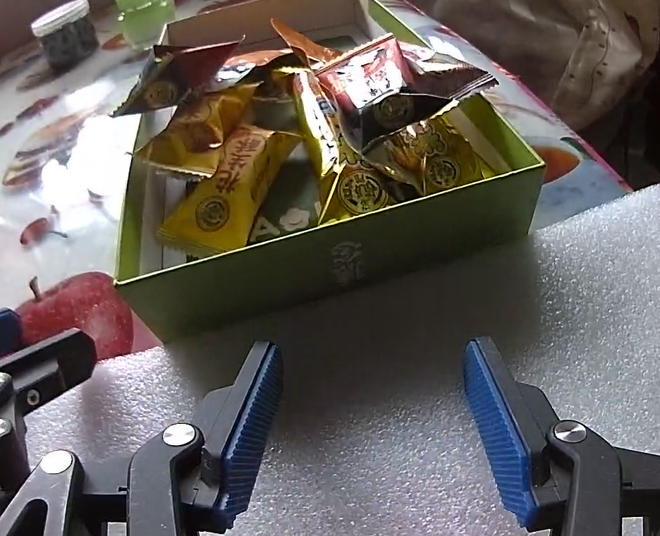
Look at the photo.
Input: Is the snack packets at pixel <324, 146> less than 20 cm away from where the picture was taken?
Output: Yep.
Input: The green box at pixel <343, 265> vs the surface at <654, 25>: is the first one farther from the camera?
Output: Nope.
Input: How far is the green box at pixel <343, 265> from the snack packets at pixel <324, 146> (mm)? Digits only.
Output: 57
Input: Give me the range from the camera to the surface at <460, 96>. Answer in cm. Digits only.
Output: 15.2
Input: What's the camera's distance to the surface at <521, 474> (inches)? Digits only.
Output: 2.7
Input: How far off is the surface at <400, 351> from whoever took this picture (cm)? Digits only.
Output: 13.2
